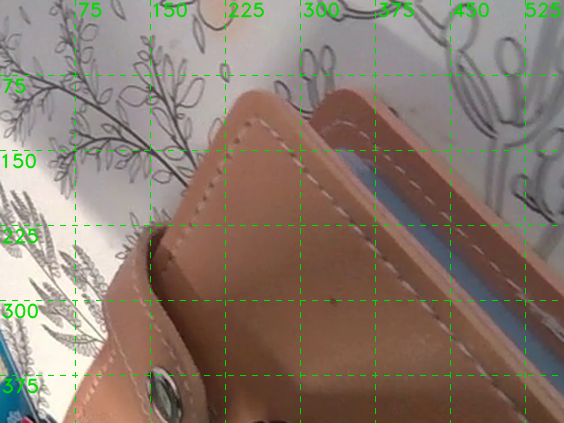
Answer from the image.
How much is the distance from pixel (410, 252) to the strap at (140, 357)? 5.1 centimetres
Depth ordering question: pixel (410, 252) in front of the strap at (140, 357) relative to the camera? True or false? true
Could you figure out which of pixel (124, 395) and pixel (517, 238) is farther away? pixel (124, 395)
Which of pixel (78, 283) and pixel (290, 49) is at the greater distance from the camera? pixel (78, 283)
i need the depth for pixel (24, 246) 17.3 centimetres
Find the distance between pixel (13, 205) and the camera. 17.2 centimetres
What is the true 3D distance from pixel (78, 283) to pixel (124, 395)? 5.2 centimetres
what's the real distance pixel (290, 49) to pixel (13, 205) 10.6 centimetres
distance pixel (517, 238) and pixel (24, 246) 13.6 centimetres
